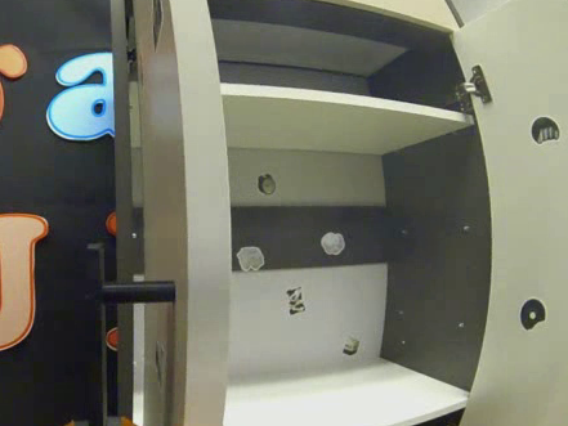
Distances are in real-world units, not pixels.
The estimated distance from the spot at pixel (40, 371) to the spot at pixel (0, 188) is 9 inches.
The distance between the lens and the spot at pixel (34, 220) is 14 inches.
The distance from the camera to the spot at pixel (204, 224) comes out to 4 inches.
